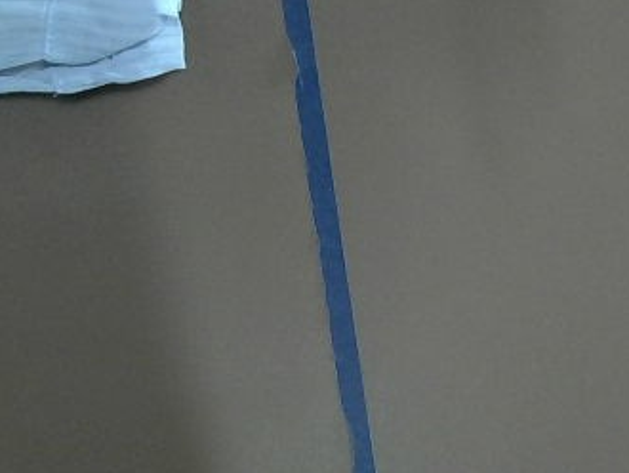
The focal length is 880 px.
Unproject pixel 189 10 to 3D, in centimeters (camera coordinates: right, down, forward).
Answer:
(-4.8, -8.7, 34.2)

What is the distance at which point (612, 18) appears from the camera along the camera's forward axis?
0.34 metres

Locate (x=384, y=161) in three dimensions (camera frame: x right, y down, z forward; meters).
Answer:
(0.027, -0.030, 0.347)

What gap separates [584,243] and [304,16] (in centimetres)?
14.4

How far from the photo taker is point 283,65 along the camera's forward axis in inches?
13.52

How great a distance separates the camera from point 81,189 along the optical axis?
34.9 cm

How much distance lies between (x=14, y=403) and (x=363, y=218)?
15.3cm

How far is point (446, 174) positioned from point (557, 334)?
0.08m

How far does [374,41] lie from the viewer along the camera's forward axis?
34.2 centimetres

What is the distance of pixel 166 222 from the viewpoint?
1.147ft

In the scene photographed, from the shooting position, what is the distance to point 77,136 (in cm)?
34.7

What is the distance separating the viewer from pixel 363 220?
349 millimetres

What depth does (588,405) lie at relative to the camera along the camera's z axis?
35.6cm

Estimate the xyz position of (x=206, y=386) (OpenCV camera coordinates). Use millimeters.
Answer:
(-42, 59, 355)

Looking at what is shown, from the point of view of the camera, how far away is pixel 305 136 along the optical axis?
346mm

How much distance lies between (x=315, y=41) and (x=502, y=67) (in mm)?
75

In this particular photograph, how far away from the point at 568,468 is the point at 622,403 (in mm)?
35

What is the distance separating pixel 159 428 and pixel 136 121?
0.396 ft
